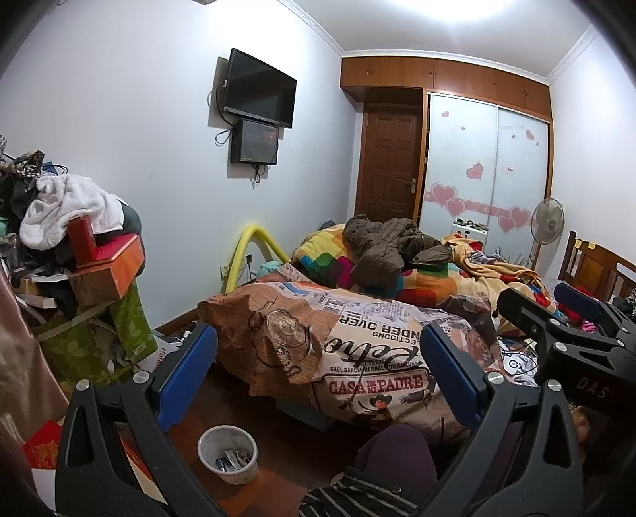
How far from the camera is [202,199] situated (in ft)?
4.196

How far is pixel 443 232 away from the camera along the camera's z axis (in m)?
2.344

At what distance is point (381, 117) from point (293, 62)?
67.34 inches

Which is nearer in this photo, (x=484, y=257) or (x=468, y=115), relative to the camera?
(x=484, y=257)

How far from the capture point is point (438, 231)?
7.773 ft

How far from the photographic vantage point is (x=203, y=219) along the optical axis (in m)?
1.328

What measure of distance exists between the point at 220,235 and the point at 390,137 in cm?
259.9

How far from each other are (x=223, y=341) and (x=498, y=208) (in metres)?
2.661

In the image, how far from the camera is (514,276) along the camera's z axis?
957 mm

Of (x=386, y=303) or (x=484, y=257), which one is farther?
(x=484, y=257)

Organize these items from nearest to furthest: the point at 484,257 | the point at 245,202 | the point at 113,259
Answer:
the point at 113,259, the point at 484,257, the point at 245,202

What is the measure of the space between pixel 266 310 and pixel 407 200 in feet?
9.299

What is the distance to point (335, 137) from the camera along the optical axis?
102.25 inches

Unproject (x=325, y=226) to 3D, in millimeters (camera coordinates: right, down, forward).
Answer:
(74, -335, 2699)

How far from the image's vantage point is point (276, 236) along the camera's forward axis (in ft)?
6.691

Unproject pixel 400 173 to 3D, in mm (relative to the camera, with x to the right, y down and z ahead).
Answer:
(1080, -1096, 2985)

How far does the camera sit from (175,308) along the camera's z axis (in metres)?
1.248

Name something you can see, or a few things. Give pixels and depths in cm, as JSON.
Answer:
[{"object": "bed", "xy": [357, 338], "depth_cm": 67.5}, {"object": "small white trash bin", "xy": [227, 453], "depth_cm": 60.8}]
